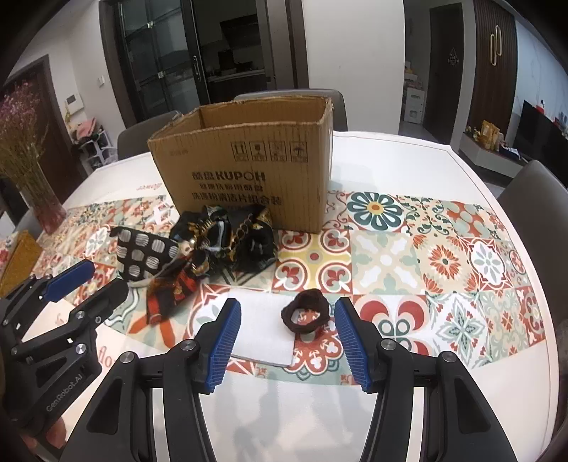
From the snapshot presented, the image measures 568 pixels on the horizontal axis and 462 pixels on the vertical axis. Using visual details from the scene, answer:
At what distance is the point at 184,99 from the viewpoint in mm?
1431

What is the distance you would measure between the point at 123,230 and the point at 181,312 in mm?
127

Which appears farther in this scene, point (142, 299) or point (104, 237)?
point (104, 237)

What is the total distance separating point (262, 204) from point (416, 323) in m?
0.230

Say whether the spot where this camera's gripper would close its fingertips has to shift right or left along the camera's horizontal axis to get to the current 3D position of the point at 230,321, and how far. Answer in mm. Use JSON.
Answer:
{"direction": "left", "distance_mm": 29}

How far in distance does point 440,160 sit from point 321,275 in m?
0.462

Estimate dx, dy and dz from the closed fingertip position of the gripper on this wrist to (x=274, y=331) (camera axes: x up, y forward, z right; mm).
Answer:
(-51, 80, -14)

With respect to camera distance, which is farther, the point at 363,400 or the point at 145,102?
the point at 145,102

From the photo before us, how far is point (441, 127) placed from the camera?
207.4 cm

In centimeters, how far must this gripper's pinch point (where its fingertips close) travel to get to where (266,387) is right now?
10.8

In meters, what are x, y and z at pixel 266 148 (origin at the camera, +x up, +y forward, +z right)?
(0.097, 0.207, -0.021)

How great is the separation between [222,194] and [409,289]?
260mm

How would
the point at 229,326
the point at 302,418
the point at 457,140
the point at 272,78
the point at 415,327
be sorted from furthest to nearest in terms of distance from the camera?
the point at 457,140, the point at 272,78, the point at 415,327, the point at 302,418, the point at 229,326

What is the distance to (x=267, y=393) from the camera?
0.169 m

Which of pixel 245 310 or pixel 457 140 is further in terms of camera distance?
pixel 457 140

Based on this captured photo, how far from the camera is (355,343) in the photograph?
83 mm

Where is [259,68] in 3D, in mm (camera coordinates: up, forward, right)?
(2753, 2583, -434)

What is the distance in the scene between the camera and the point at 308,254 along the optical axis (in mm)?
271

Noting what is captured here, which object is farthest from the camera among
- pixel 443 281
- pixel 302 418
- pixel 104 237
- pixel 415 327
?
pixel 104 237

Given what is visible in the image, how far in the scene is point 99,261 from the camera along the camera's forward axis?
0.988 feet

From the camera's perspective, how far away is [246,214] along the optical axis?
0.768ft

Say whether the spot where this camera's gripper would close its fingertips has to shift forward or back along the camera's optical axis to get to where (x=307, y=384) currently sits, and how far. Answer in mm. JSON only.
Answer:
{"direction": "forward", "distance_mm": 43}

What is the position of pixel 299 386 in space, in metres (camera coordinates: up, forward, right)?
(-0.131, 0.172, 0.011)

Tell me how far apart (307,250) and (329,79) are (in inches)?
49.90

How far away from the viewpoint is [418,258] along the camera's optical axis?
250 mm

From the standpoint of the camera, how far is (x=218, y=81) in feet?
8.345

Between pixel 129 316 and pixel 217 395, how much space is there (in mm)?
164
